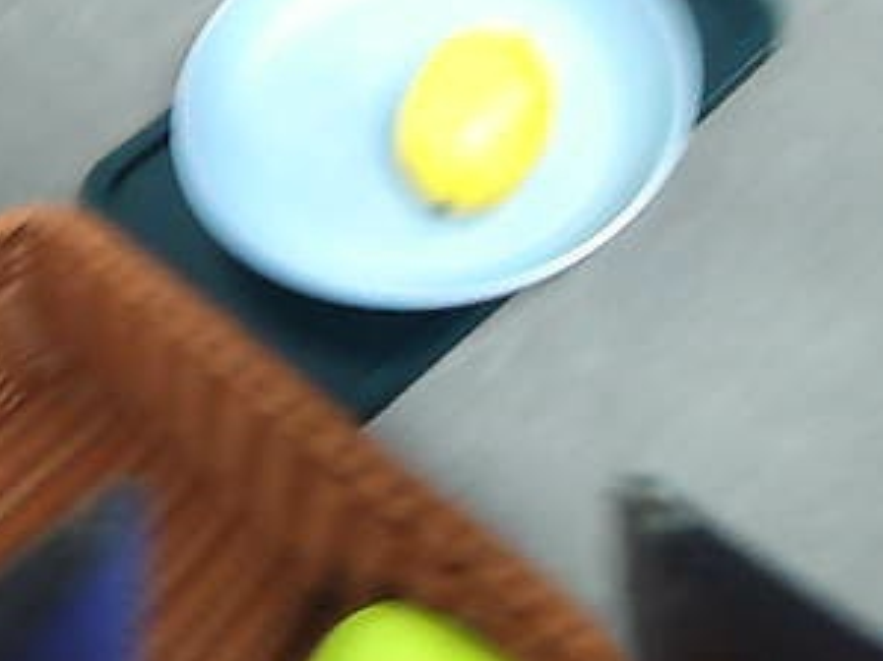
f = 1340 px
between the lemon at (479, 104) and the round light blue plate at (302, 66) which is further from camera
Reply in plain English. Of the lemon at (479, 104) and the round light blue plate at (302, 66), the more remote from the camera is the round light blue plate.
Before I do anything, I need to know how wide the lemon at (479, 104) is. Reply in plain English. The estimated width of the lemon at (479, 104) is 54 millimetres.
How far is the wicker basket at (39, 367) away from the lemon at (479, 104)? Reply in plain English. The Euclidean distance from the wicker basket at (39, 367) to the lemon at (479, 104) measures 189 millimetres.
